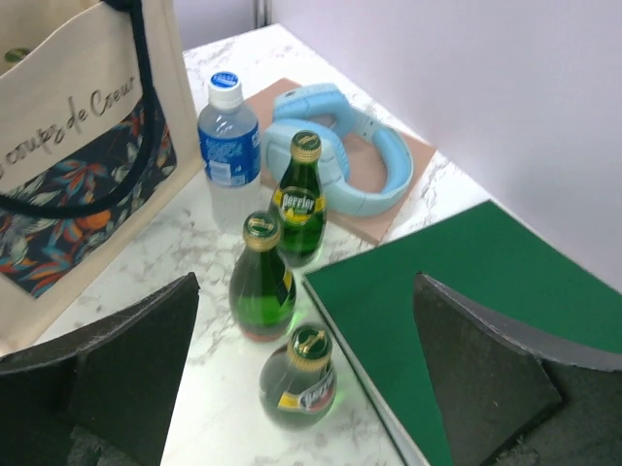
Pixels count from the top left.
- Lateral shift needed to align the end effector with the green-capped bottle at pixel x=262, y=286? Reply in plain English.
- It comes to 37mm to the left.
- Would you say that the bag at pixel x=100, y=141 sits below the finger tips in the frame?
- No.
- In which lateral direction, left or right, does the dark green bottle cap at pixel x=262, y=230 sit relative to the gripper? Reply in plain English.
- Left, I think.
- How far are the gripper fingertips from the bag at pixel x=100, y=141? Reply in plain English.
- Something like 313mm.
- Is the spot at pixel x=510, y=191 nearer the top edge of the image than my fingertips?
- Yes.
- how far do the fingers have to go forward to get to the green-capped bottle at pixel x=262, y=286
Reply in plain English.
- The green-capped bottle at pixel x=262, y=286: 94mm.
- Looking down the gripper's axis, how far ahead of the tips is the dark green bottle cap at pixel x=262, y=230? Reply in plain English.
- 103mm ahead.
